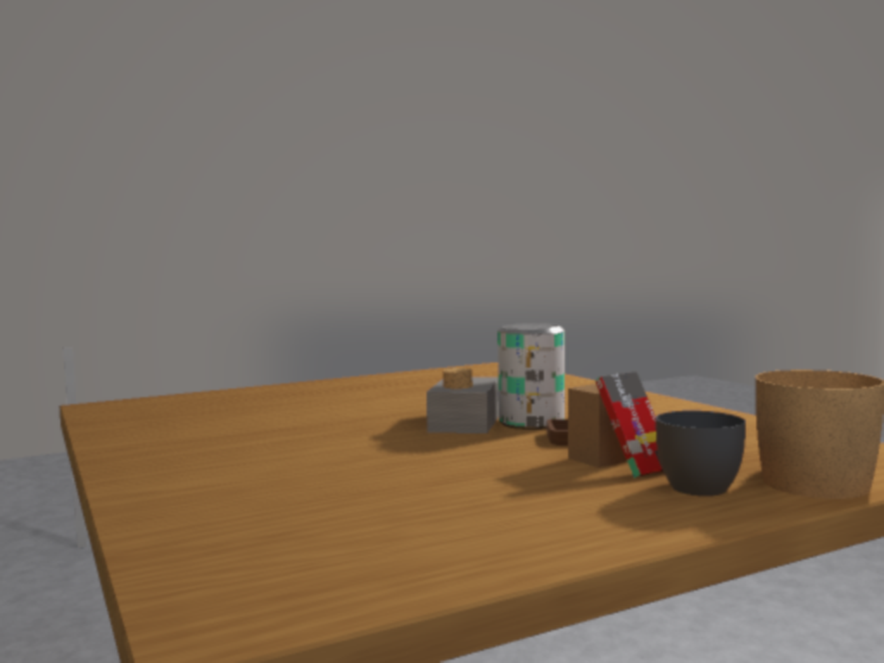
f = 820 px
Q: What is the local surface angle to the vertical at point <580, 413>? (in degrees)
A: 0 degrees
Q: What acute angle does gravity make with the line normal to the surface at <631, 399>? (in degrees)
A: 58 degrees
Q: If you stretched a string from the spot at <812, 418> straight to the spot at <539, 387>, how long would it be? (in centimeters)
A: 31.3 cm
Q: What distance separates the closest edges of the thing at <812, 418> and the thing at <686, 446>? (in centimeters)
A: 1.6 cm
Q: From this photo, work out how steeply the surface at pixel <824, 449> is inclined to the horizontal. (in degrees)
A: 84 degrees
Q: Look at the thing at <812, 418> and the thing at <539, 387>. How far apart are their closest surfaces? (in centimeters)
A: 23.3 cm
